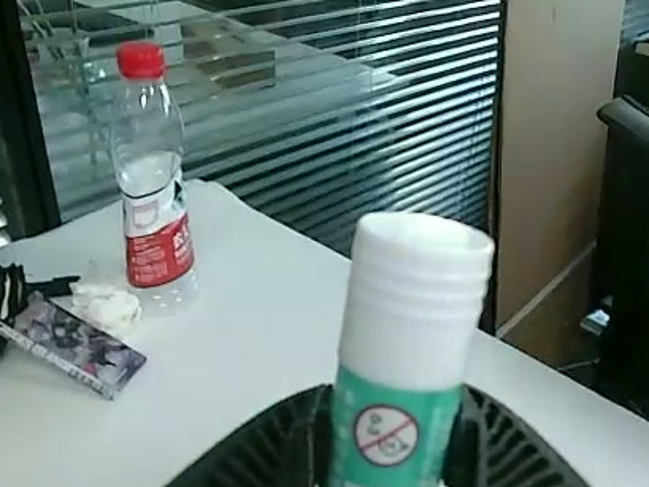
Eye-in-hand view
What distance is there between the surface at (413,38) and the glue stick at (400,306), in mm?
1022mm.

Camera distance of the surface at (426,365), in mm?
117mm.

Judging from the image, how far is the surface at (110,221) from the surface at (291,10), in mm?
356mm.

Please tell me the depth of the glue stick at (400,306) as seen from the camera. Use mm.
116mm.

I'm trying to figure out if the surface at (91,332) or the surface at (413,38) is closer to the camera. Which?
The surface at (91,332).

